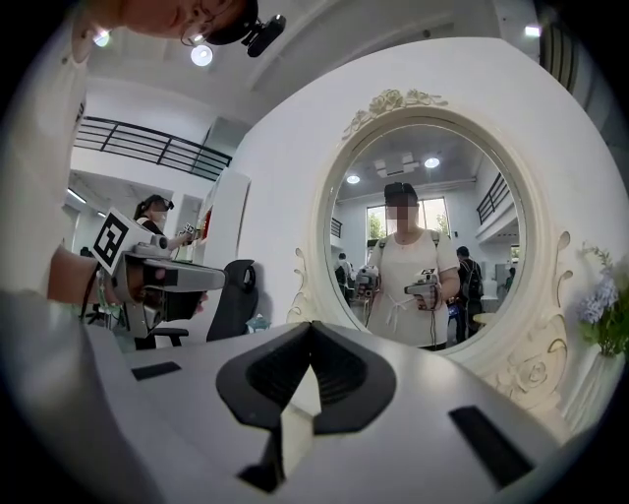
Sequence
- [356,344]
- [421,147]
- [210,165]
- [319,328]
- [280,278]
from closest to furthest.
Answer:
[356,344]
[319,328]
[421,147]
[280,278]
[210,165]

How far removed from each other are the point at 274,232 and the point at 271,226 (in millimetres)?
57

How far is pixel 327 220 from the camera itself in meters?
0.417

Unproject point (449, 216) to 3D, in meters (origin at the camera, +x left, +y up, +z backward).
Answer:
(-0.279, 0.069, -0.243)

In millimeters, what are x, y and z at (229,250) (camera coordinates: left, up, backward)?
(695, -10, -1108)

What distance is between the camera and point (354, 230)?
14.79 inches

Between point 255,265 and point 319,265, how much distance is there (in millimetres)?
618

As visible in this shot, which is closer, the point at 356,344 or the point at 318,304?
the point at 356,344

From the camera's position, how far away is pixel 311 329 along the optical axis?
0.100 metres

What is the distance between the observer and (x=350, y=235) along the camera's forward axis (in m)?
0.380

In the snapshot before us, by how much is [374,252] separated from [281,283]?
449 mm

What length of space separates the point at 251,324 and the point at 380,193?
0.532m

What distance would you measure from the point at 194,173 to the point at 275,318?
375.5cm

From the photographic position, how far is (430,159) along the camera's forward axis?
27.0cm

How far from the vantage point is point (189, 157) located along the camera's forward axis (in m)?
2.546

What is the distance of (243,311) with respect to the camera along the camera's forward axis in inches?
25.15

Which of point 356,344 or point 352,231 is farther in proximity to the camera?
point 352,231

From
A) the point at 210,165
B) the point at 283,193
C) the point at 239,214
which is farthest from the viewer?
the point at 210,165

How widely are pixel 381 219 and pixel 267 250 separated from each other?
2.022 ft

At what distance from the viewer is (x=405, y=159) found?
31.0cm

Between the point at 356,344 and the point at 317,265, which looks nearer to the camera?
the point at 356,344

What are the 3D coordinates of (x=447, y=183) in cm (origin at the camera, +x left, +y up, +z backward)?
(-28.9, 14.3, -24.5)

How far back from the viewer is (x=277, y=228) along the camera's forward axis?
74.8 cm
